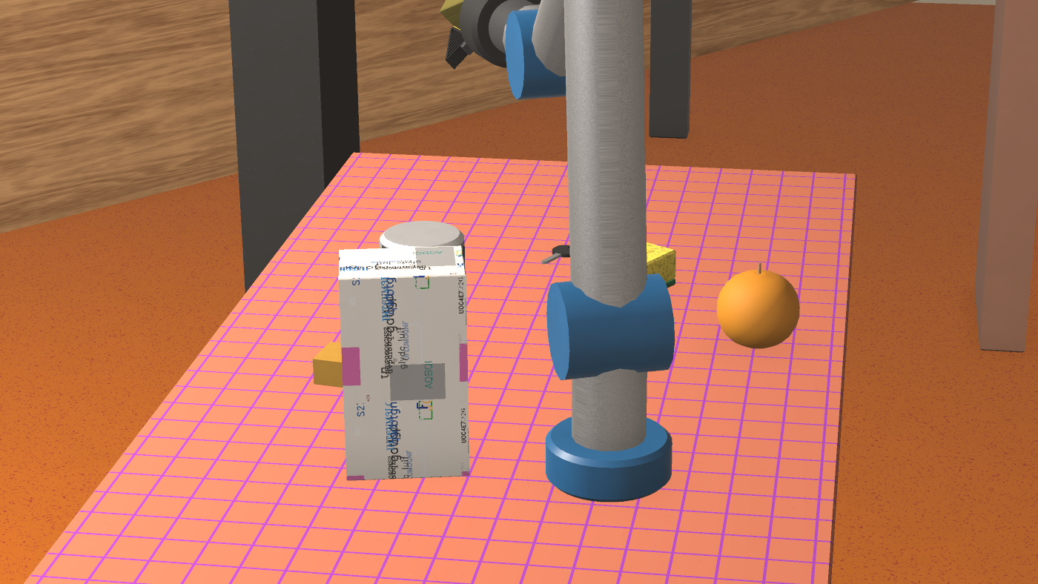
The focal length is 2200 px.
closer to viewer the box at pixel x=404, y=362 vs the key at pixel x=557, y=253:
The box
closer to viewer the surface at x=413, y=551 vs the surface at x=64, y=25:
The surface at x=413, y=551
closer to viewer the surface at x=34, y=58 vs the surface at x=464, y=421:
The surface at x=464, y=421
closer to viewer the surface at x=474, y=339 vs the surface at x=424, y=433:
The surface at x=424, y=433
viewer distance to the surface at x=291, y=386:
1.88 meters
est. distance the surface at x=64, y=25 to the key at pixel x=557, y=253:
2.58 meters
the box at pixel x=404, y=362 → the surface at x=34, y=58 length:
2.99 meters
